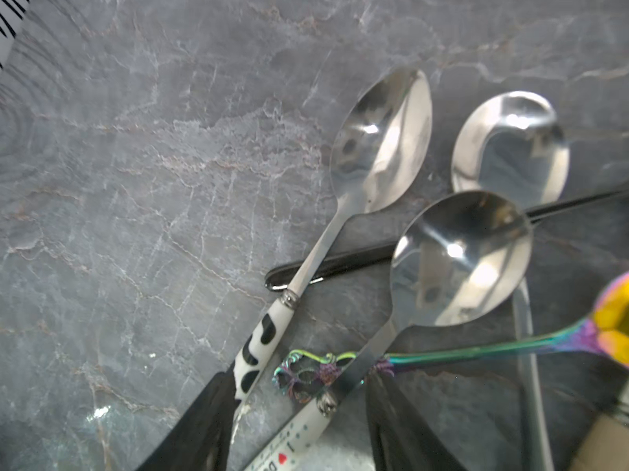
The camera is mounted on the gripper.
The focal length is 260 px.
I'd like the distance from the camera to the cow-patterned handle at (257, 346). 0.114 metres.
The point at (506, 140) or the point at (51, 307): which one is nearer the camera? The point at (506, 140).
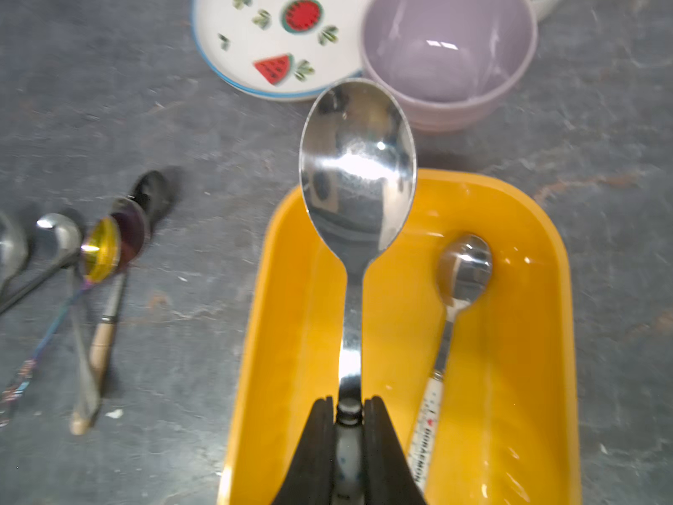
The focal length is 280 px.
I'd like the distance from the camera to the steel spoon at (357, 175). 0.099 metres.
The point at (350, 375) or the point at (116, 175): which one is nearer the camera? The point at (350, 375).
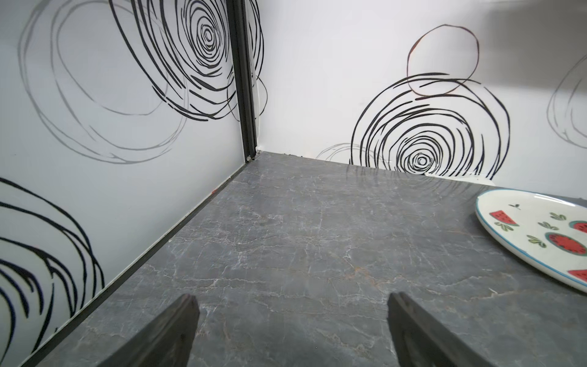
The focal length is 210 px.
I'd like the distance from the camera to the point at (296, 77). 0.495 metres.
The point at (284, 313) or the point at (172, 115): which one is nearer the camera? The point at (284, 313).
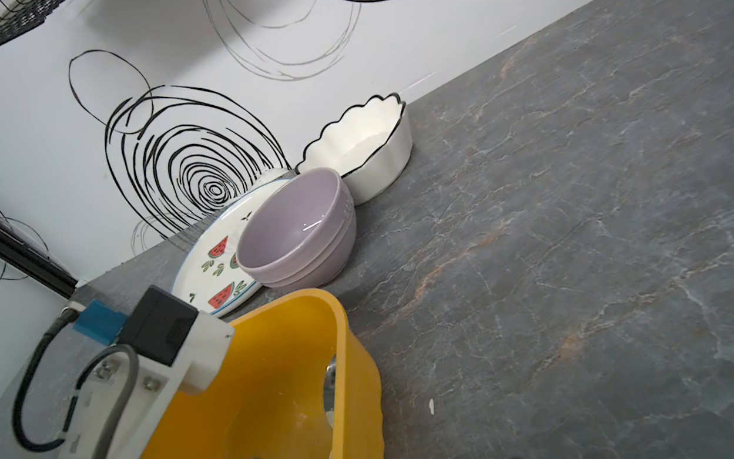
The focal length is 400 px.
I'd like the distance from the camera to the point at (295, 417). 0.276 metres.
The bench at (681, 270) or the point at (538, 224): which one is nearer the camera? The bench at (681, 270).
